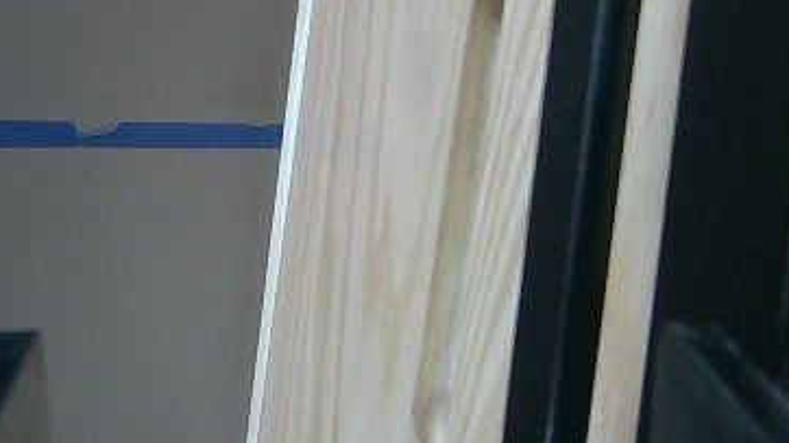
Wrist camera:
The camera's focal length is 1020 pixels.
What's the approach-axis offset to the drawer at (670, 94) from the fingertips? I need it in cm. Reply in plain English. Moving straight along its axis, the tool tip reaches the level of the drawer at (670, 94) after 2.1 cm.
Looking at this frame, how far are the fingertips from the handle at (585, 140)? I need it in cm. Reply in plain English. The Euclidean distance from the gripper fingertips to the handle at (585, 140) is 5.1 cm.
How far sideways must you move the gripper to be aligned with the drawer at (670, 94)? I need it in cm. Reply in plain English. To be in line with the drawer at (670, 94), the fingertips should slide 5.4 cm to the right.
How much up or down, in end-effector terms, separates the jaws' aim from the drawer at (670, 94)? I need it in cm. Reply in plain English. On the wrist cam picture, the drawer at (670, 94) is away from where the fingers aim, vertically, by 3.9 cm up.
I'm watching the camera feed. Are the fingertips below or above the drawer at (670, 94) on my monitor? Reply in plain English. The fingertips appear below the drawer at (670, 94) in the picture.
